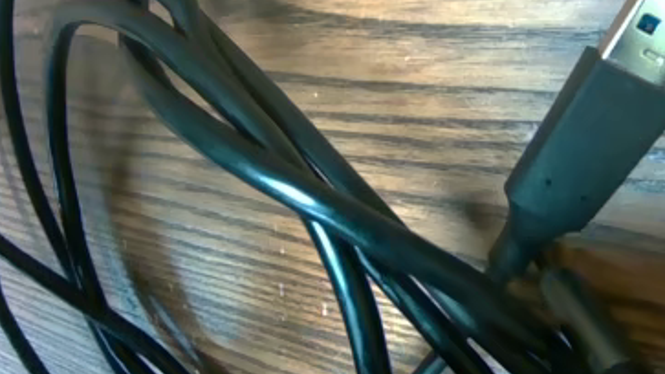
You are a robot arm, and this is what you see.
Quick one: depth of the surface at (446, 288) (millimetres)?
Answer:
81 millimeters
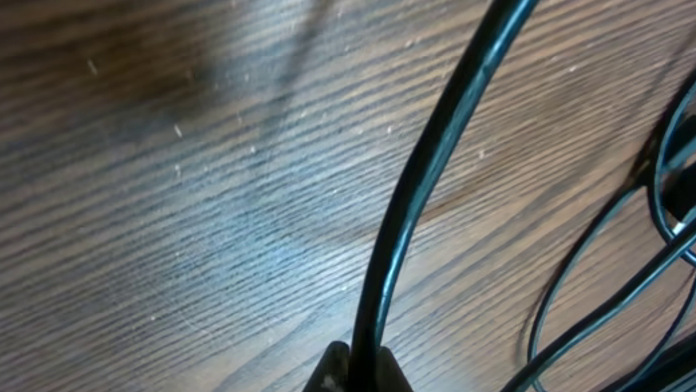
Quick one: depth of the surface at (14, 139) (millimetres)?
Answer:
101 millimeters
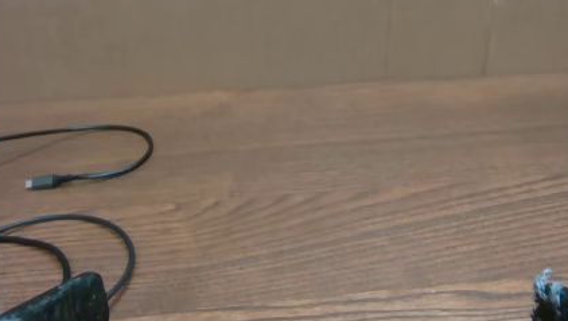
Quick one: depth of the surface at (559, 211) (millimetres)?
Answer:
351 millimeters
